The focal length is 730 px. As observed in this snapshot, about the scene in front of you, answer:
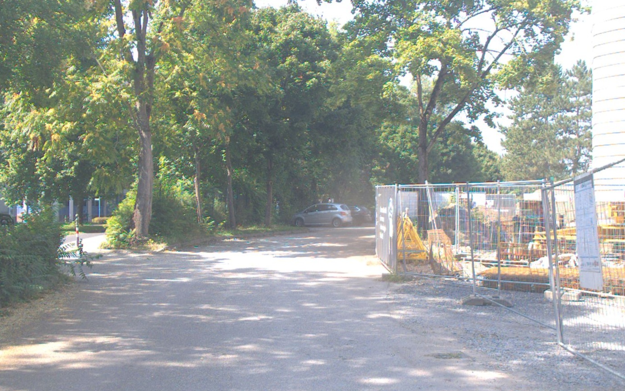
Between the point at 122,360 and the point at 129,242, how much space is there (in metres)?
15.6

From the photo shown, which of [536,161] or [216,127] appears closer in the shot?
[216,127]

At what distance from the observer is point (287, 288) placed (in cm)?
1395

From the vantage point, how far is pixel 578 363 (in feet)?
25.8

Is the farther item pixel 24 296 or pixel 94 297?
pixel 94 297

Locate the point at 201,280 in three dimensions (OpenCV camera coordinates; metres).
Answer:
(-2.32, 1.69, 15.08)

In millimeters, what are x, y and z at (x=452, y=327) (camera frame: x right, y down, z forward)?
(1945, 1757, 10206)

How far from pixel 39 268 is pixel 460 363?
7041mm

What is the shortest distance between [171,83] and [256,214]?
758 inches

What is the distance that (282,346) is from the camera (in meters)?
8.29

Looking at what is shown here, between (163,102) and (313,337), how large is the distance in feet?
59.5

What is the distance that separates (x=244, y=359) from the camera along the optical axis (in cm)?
763

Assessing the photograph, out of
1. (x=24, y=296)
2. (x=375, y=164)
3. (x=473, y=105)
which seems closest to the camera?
(x=24, y=296)

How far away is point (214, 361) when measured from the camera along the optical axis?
7.46 meters

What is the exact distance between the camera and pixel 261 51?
28285mm

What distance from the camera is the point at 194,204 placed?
3076 cm

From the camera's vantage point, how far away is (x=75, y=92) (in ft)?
70.6

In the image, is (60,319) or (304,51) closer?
(60,319)

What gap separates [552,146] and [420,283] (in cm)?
6984

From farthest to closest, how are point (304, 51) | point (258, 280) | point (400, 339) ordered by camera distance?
point (304, 51) > point (258, 280) > point (400, 339)

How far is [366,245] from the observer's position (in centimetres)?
2596

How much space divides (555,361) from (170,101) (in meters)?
20.5

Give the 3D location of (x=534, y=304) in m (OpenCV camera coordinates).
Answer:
(3.80, 1.78, 12.59)
